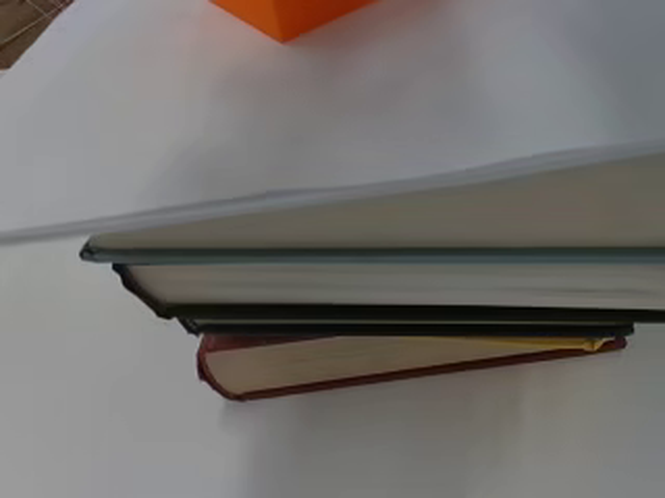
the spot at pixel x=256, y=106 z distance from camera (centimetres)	15
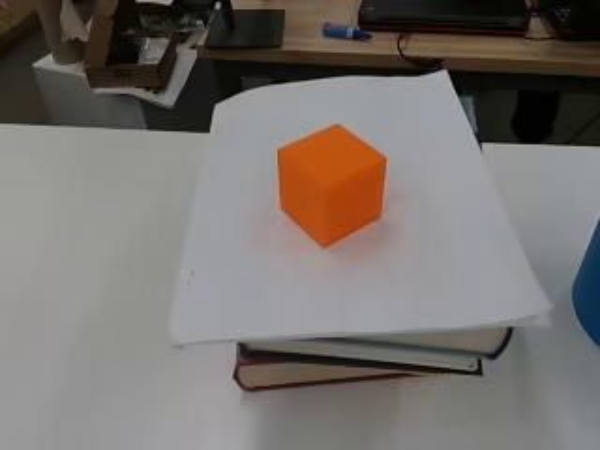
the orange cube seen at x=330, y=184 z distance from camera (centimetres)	34
